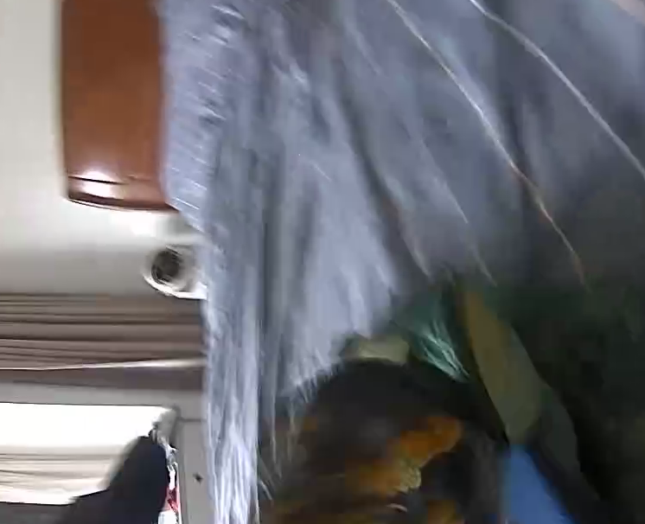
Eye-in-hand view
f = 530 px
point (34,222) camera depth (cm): 210
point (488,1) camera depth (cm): 21
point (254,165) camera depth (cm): 78
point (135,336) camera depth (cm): 239
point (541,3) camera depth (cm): 17
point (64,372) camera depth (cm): 227
